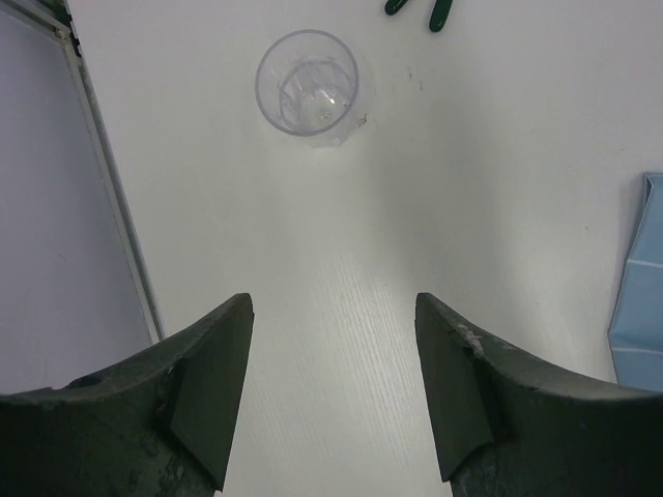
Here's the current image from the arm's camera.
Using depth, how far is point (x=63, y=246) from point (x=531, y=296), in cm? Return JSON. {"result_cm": 46.2}
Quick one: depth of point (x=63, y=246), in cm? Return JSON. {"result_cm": 40.6}
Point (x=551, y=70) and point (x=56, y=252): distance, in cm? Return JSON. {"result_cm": 50.4}
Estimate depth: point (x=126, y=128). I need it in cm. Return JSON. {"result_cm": 43.5}
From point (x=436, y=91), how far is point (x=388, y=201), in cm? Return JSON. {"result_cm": 11.3}
